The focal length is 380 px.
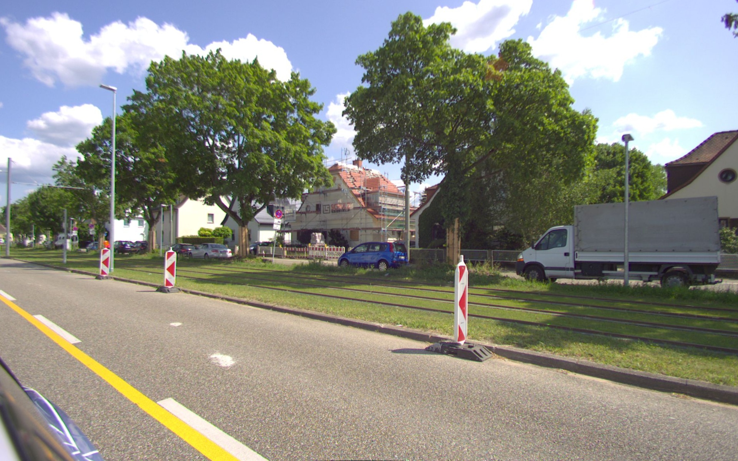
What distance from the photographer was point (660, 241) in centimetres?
1172

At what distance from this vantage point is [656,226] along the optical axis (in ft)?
38.8

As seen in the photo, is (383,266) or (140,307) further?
(383,266)

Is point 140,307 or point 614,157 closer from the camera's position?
point 140,307

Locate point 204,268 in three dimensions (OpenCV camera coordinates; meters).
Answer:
(-9.48, 2.30, 22.90)

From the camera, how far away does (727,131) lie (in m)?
24.0

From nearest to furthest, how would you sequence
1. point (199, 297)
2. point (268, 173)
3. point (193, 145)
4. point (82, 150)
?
point (199, 297)
point (193, 145)
point (268, 173)
point (82, 150)

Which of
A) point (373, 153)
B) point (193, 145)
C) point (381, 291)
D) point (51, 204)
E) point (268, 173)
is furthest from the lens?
point (51, 204)

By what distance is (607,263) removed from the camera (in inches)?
502

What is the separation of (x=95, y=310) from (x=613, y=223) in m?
14.6

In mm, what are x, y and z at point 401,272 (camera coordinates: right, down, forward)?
(1627, 1806, 16259)

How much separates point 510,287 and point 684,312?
491 centimetres

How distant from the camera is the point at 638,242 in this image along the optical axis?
12.1 m

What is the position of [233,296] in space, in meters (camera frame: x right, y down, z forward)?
(-3.39, 1.72, 10.06)

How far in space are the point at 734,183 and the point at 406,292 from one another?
69.8 ft

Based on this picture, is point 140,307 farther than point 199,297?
No

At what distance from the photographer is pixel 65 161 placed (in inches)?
1871

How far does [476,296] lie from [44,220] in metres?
77.5

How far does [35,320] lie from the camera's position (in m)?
6.93

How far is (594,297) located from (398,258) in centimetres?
942

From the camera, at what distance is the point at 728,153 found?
20.9 metres

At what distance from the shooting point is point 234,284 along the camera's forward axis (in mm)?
13661

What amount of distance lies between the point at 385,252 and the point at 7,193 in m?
44.1
